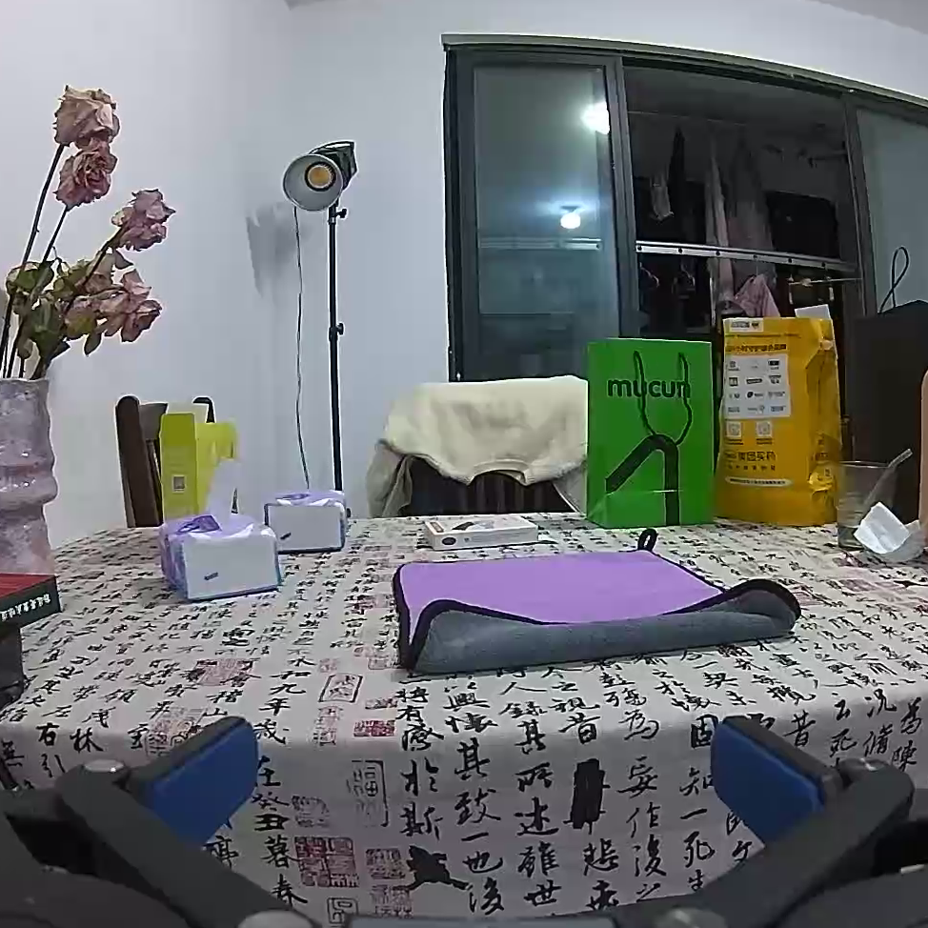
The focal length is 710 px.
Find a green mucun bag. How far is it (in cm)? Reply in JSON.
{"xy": [651, 456], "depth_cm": 99.0}
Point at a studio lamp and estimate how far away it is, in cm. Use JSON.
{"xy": [317, 176], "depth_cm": 187.2}
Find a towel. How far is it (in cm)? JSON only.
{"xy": [524, 426], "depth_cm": 182.1}
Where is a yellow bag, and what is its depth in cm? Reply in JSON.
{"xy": [777, 434], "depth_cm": 96.7}
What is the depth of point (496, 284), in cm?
245.0
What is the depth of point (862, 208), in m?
2.40
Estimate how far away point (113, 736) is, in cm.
35.8
